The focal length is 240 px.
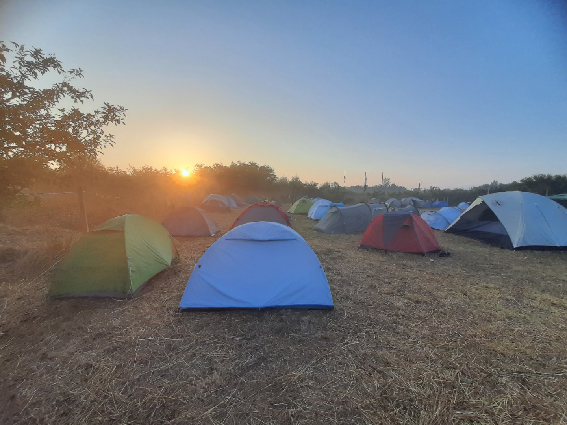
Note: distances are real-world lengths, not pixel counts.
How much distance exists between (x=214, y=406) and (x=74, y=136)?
5306 mm

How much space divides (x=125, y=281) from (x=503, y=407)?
5226mm

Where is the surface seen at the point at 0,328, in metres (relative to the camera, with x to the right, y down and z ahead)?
(-3.89, 1.60, 3.26)

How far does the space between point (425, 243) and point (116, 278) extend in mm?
7946

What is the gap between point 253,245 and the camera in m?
3.94

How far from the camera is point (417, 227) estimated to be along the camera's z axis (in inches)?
290

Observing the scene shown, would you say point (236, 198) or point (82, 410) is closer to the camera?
point (82, 410)

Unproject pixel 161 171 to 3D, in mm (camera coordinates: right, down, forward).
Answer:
(-9600, -3241, 18656)

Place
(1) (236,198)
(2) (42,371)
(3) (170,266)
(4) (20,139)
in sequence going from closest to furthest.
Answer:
(2) (42,371) → (4) (20,139) → (3) (170,266) → (1) (236,198)

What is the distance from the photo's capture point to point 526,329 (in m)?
3.45

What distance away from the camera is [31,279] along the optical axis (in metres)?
4.75

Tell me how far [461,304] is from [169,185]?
742 inches

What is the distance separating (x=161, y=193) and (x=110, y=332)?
1410 cm

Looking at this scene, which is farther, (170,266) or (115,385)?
(170,266)

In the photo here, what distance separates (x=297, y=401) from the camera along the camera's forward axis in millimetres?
2238

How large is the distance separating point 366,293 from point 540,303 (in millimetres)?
3040

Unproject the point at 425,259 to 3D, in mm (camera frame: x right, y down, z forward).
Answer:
(4203, 1378, 6992)

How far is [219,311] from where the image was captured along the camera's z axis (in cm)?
371

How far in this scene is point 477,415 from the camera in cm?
211

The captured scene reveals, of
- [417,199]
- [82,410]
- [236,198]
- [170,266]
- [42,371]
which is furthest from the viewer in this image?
[417,199]

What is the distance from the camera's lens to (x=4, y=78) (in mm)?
3670

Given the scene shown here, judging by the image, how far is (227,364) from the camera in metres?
2.71
